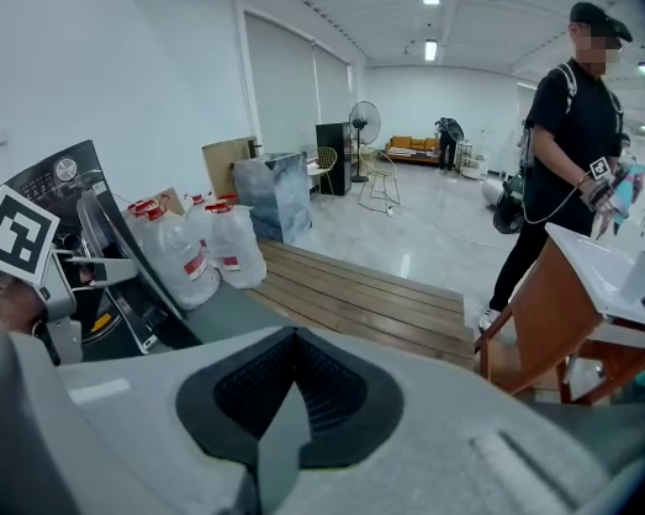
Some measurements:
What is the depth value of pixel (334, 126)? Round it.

212 cm

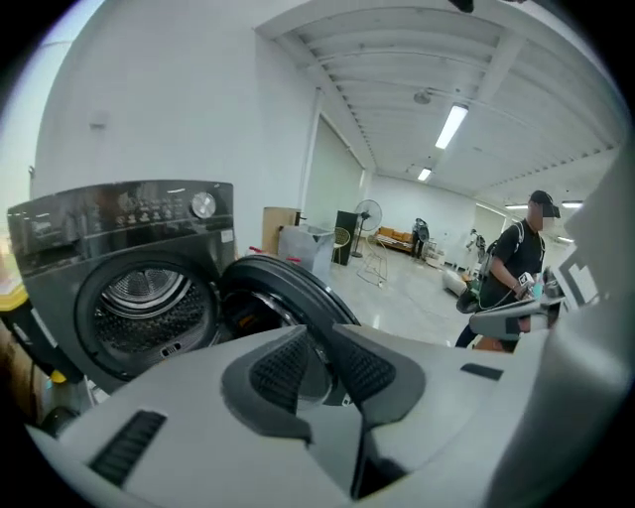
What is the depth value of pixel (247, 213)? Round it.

125 cm

